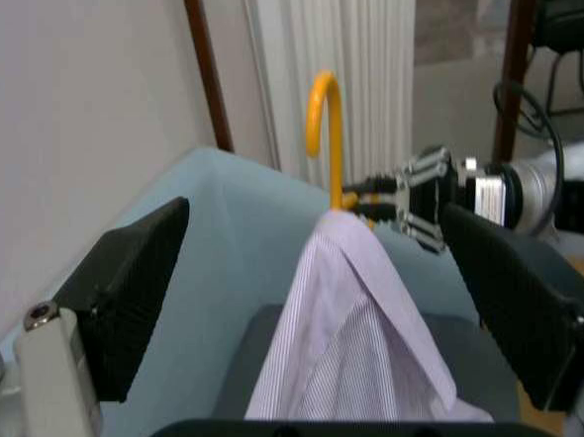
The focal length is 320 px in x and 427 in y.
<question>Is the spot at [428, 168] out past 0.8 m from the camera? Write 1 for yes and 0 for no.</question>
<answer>0</answer>
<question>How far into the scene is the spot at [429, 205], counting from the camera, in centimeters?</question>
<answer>Depth: 35.3 cm.</answer>
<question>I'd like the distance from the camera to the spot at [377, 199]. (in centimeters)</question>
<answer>37.1 cm or so.</answer>
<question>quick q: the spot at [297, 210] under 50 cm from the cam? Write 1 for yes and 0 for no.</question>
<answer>0</answer>
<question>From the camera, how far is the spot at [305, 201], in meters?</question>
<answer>That's 0.812 m.</answer>
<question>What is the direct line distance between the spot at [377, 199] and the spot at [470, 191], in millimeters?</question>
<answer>99 mm or so.</answer>
